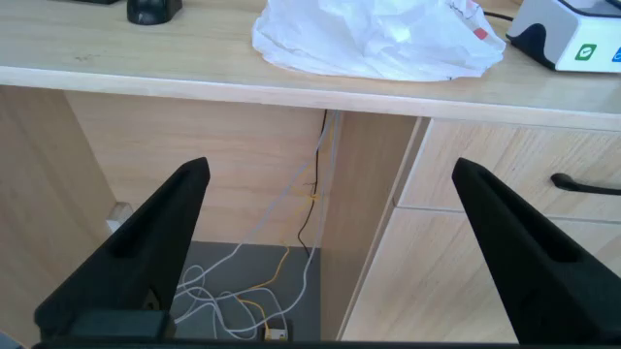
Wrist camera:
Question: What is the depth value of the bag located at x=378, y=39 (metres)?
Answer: 0.258 metres

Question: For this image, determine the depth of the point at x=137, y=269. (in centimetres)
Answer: 7.9 centimetres

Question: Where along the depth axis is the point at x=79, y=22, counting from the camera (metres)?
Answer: 0.393 metres

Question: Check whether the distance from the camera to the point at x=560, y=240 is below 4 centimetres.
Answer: No

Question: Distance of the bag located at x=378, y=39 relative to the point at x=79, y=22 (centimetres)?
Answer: 37.6 centimetres

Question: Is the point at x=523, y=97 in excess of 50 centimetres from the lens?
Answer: No

